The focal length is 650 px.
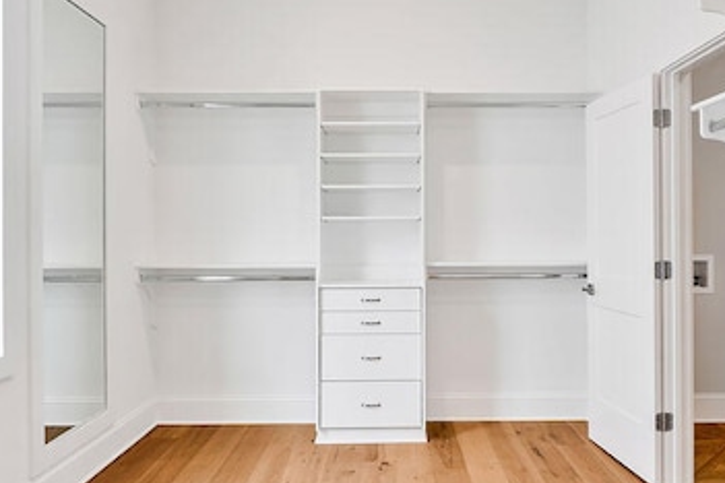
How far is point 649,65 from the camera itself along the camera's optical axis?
3.00 metres

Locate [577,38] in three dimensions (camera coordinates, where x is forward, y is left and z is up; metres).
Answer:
(3.94, -1.34, 1.26)

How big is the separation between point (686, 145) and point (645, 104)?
268mm

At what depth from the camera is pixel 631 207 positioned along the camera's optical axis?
10.2ft

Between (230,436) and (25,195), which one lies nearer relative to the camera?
(25,195)

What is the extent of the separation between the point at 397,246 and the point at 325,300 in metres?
0.65

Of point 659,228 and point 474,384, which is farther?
point 474,384

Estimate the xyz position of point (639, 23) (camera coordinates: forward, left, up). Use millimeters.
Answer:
(3105, -1362, 1070)

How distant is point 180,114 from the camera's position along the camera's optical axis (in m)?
4.05

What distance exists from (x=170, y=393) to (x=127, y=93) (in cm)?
179

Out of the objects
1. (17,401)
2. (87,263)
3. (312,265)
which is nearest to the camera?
(17,401)

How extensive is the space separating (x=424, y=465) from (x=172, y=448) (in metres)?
1.37

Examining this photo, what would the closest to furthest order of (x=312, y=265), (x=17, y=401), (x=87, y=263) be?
(x=17, y=401), (x=87, y=263), (x=312, y=265)

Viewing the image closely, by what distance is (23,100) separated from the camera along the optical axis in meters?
2.62

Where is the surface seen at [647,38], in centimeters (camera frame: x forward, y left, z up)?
(301, -136, 97)

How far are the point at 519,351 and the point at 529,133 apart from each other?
53.6 inches

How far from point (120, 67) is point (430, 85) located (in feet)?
5.76

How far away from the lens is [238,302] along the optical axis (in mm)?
4052

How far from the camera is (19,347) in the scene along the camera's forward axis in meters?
2.58

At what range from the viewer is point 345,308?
142 inches

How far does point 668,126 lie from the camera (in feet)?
9.44

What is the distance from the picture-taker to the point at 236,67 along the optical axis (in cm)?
403

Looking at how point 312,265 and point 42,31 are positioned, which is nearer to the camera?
point 42,31
